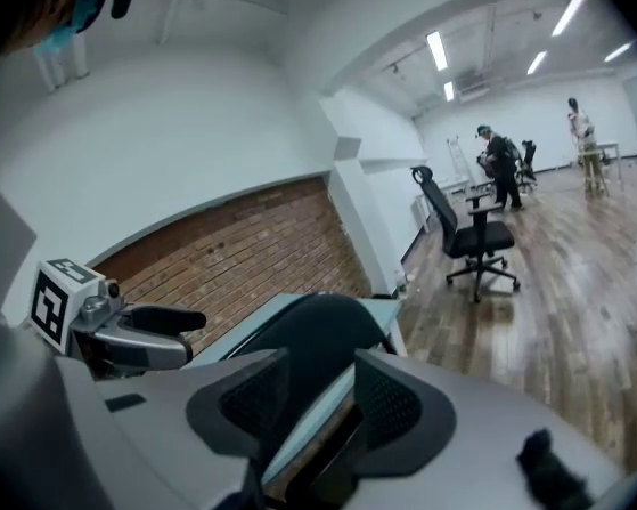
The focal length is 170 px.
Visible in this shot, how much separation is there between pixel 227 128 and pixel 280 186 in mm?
572

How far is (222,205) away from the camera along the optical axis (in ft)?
3.297

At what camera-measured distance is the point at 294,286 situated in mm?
1254

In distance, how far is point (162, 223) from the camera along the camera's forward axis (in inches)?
27.14

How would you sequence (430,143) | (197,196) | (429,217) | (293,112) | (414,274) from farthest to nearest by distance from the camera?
(430,143) > (429,217) > (414,274) > (293,112) > (197,196)

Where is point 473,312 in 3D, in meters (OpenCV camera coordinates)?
(1.224, 0.429, 1.047)

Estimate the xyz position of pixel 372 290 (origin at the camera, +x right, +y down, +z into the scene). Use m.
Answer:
(0.604, 0.394, 1.870)

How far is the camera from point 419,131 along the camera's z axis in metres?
5.157

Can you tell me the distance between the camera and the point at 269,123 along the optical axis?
1.169 meters

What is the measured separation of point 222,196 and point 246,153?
0.372 metres

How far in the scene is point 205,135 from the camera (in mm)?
852

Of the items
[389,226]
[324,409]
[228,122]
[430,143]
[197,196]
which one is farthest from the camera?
[430,143]

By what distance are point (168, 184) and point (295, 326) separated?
3.246 ft

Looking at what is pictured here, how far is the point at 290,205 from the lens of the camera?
134.2cm

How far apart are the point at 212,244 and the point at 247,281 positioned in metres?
0.312

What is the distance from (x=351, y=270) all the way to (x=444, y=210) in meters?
1.006

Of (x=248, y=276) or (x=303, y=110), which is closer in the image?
(x=248, y=276)

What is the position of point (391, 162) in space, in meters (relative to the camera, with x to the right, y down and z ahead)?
(1.300, -1.670, 2.799)

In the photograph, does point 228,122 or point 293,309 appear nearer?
point 293,309

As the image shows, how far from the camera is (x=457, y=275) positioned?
1.413 m

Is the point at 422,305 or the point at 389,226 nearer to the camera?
the point at 422,305

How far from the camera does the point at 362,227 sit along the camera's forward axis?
1595 mm

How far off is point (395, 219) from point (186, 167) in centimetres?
266.7
